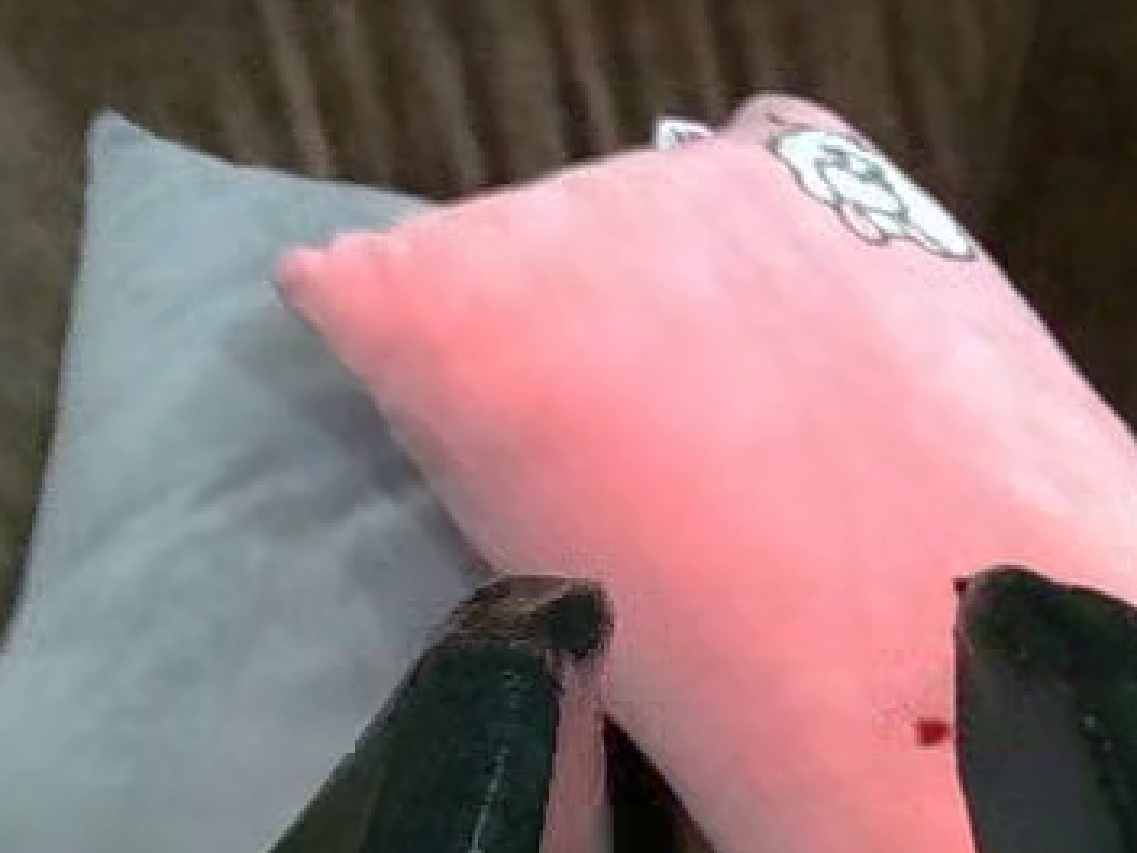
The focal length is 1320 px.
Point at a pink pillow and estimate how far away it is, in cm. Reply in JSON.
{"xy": [725, 379], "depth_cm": 39.7}
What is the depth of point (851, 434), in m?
0.398
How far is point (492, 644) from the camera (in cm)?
8.2
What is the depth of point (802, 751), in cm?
38.2
